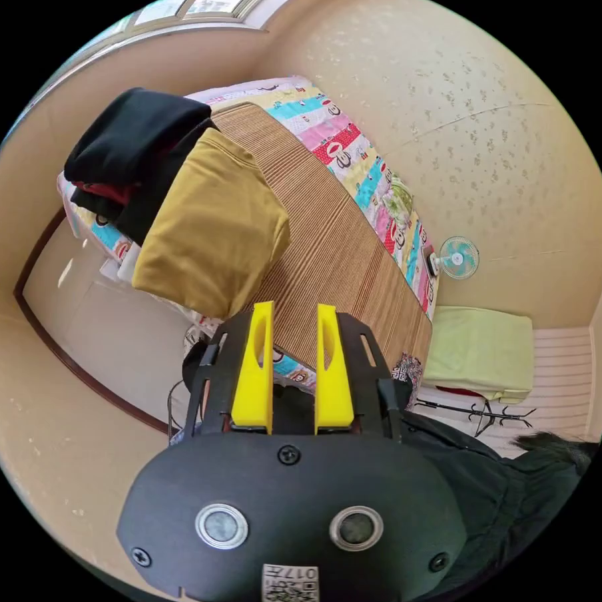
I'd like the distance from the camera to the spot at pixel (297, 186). around 0.667 m
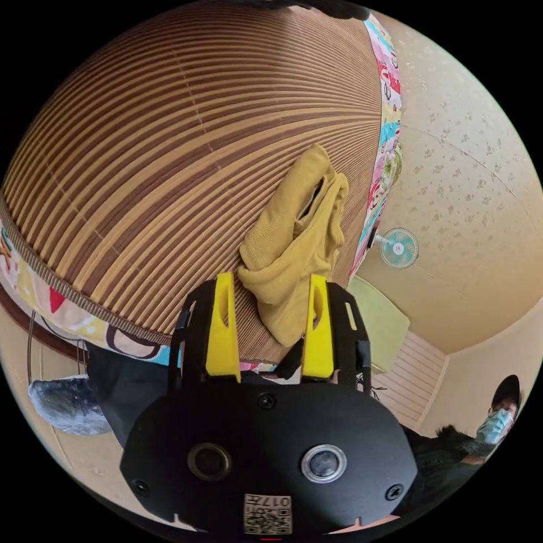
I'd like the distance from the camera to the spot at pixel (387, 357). around 2.015 m
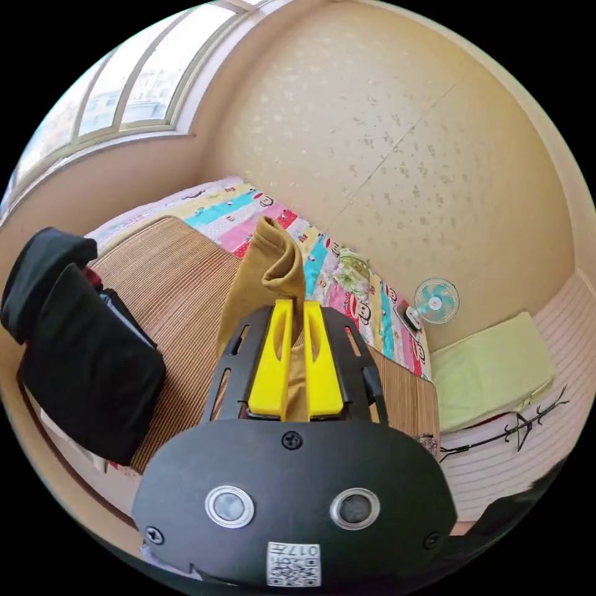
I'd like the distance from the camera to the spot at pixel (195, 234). around 0.681 m
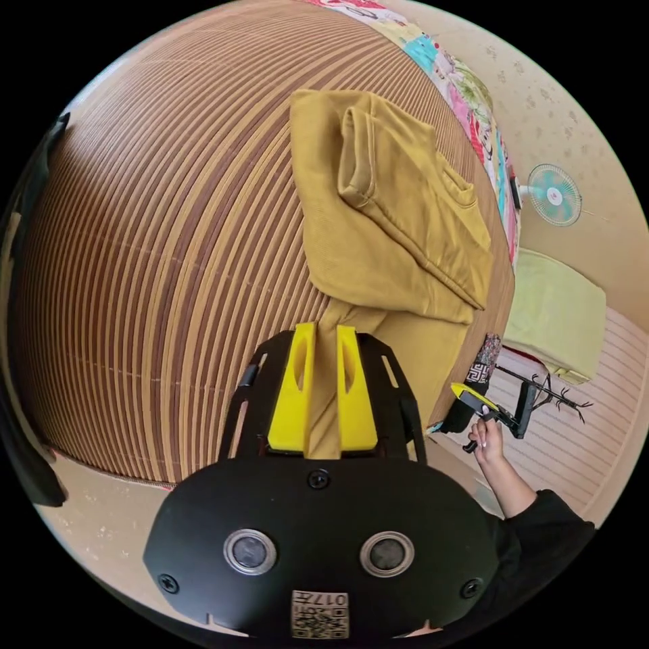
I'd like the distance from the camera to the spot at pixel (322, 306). around 0.202 m
